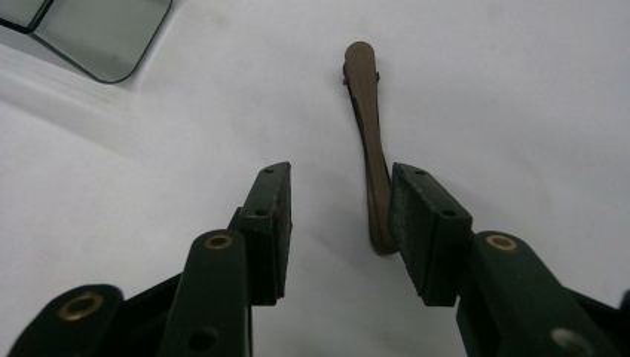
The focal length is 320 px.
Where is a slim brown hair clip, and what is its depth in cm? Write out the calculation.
Pixel: (369, 127)
Edges: (356, 42), (380, 255)
Apparent size = sqrt((380 - 356)^2 + (255 - 42)^2) = 214 px
Real size ≈ 8.4 cm
Distance from the camera = focal length * real size / apparent size = 320 * 8.4 / 214 = 12.6 cm
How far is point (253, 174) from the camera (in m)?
0.132
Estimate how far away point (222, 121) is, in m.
0.137
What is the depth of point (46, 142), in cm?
14.0
